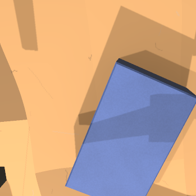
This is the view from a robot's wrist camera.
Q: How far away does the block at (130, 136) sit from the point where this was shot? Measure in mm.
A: Around 119 millimeters
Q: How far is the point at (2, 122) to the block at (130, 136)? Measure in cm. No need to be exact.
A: Around 9 centimeters
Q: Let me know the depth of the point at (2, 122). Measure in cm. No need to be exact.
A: Around 16 centimeters
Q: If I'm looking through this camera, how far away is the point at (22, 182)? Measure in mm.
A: Around 170 millimeters
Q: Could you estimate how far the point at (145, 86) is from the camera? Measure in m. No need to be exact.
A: Around 0.11 meters
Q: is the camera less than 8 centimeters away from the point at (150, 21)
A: No
